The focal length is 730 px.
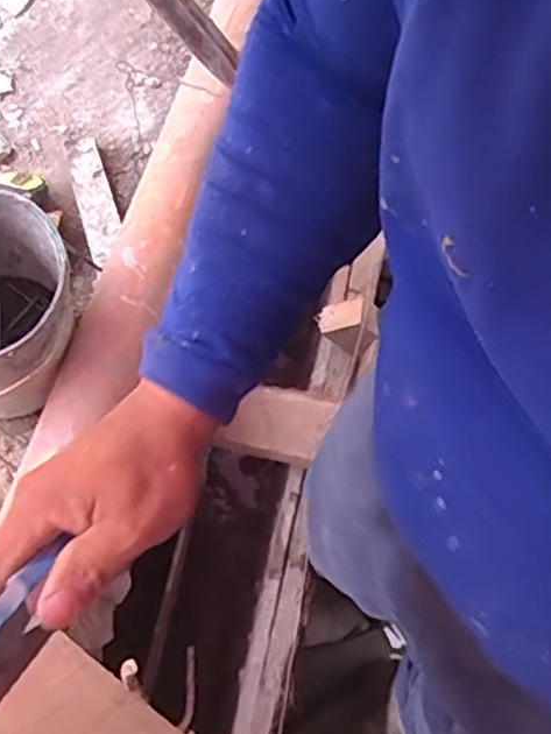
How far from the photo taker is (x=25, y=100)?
937mm

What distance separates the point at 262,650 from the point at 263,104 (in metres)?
0.65

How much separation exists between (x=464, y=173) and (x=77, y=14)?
946 mm

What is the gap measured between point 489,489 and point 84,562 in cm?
18.8

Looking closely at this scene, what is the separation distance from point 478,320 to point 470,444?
0.202 ft

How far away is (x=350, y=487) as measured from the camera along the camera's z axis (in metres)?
0.65

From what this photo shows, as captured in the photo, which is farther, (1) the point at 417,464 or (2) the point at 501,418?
(1) the point at 417,464

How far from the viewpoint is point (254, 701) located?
824 mm

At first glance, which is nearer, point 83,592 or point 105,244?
point 83,592

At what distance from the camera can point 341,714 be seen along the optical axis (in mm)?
1226

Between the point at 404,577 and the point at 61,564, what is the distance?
350 millimetres

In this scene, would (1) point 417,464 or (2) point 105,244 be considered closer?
(1) point 417,464

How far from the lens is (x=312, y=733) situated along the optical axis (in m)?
1.21

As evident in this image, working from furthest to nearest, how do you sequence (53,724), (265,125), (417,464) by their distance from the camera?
(53,724) > (265,125) > (417,464)

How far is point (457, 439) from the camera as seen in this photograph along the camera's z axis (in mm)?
306

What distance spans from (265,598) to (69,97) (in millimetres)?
692

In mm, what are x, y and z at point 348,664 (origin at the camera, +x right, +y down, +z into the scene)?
(114, 487, 1250)

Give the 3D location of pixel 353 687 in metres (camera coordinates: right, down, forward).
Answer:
(0.120, 0.520, 1.242)

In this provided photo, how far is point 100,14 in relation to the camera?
1.00 m

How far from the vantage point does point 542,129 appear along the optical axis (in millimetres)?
208

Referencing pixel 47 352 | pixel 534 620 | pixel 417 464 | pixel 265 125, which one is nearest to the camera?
pixel 534 620

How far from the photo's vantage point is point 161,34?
1.01 m

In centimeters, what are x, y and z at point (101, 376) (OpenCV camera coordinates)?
(-17.3, 0.9, 70.7)
